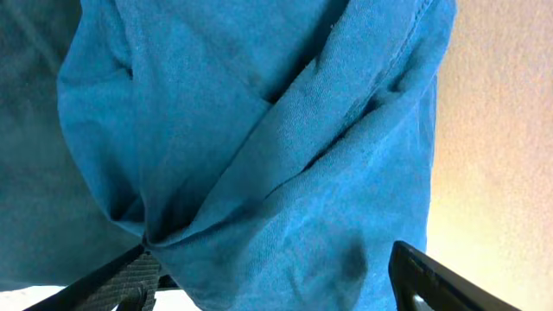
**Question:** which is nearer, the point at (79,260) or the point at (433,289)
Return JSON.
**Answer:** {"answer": "point at (433,289)"}

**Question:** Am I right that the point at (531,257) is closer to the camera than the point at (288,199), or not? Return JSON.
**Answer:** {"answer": false}

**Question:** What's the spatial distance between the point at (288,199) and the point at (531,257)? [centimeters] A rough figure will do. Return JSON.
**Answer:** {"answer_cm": 31}

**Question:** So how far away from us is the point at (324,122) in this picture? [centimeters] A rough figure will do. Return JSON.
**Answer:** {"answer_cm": 11}

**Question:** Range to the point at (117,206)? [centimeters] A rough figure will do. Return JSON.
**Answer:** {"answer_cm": 12}

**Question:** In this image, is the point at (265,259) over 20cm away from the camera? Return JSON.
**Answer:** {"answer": false}

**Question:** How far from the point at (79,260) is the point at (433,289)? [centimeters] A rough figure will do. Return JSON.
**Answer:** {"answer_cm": 15}

